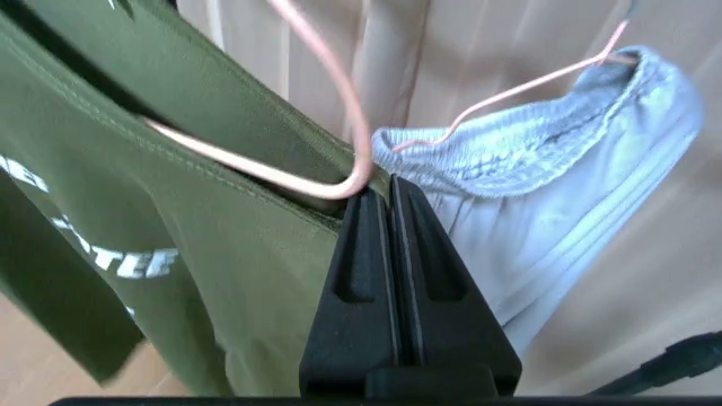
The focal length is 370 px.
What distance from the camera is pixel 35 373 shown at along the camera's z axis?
37.22 inches

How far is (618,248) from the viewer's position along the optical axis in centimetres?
55.4

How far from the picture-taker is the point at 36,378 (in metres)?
0.94

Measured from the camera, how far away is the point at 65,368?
96.4 centimetres
